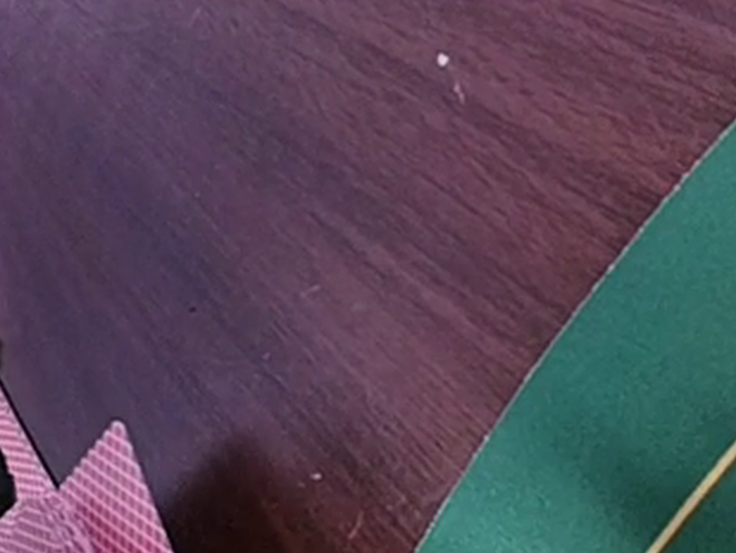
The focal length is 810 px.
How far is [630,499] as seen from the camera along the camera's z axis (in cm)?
12.3

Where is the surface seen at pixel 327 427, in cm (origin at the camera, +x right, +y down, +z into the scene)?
(-0.8, 3.1, 16.6)

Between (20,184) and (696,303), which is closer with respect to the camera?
(696,303)

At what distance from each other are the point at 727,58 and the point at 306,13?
10.6cm

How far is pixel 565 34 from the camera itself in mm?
148

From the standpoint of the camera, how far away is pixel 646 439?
12.3 cm

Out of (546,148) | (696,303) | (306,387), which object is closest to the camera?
(696,303)

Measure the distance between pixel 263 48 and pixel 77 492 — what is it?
12.3 centimetres

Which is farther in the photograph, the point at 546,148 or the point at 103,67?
the point at 103,67

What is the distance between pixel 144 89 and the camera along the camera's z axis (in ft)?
0.758

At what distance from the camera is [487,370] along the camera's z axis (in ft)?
0.480

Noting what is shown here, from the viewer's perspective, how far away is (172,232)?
20.9 centimetres

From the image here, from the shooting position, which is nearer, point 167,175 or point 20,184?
point 167,175

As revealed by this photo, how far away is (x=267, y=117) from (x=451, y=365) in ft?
0.266

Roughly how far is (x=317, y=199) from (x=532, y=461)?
0.077 metres

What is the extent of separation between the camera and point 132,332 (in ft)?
0.697

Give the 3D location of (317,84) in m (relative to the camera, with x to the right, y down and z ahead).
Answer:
(-0.012, -0.045, 0.186)

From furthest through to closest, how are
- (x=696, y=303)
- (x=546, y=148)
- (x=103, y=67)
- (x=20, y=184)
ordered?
1. (x=20, y=184)
2. (x=103, y=67)
3. (x=546, y=148)
4. (x=696, y=303)

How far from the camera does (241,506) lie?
177 millimetres

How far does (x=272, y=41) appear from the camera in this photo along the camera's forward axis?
0.199 meters

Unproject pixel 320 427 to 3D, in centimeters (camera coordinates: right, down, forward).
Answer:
(-1.0, 3.2, 16.7)

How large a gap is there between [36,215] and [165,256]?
7.7cm

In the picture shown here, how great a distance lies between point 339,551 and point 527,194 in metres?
0.080
